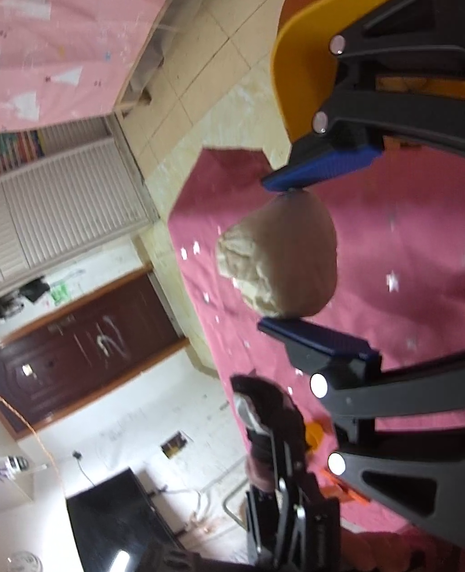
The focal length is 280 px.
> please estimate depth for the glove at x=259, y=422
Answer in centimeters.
15.9
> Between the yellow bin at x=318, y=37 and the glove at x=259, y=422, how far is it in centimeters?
38.3
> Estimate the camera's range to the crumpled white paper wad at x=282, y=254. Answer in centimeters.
10.5
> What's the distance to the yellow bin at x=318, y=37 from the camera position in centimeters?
21.6
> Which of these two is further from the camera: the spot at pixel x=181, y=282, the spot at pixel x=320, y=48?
spot at pixel x=181, y=282
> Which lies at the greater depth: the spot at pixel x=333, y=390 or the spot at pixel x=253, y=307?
spot at pixel x=253, y=307
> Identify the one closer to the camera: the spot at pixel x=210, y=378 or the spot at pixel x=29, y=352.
spot at pixel x=29, y=352
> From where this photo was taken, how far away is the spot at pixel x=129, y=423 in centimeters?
226.0
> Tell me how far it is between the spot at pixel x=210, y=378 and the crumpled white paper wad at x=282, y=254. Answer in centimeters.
266.3
